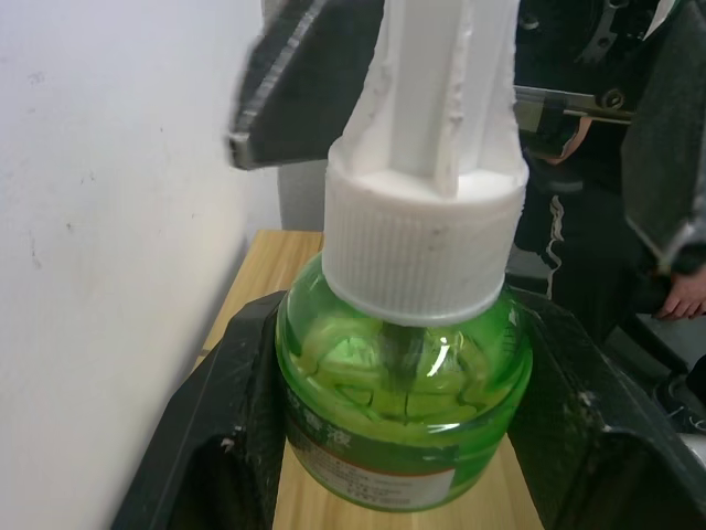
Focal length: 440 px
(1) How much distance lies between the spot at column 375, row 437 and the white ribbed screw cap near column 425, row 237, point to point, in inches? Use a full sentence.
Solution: The segment joining the spot at column 375, row 437 and the white ribbed screw cap near column 425, row 237 has a length of 1.2 in.
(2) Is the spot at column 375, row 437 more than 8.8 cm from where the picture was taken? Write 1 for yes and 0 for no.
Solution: 0
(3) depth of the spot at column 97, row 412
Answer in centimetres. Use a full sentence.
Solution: The spot at column 97, row 412 is at a depth of 27.4 cm.
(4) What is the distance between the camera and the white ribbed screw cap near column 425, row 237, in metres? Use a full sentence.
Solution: Looking through the camera, the white ribbed screw cap near column 425, row 237 is about 0.053 m away.
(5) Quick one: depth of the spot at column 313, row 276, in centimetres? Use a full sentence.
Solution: Seen from the camera, the spot at column 313, row 276 lies at a depth of 6.9 cm.
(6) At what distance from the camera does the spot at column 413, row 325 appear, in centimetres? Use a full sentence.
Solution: Looking through the camera, the spot at column 413, row 325 is about 5.8 cm away.
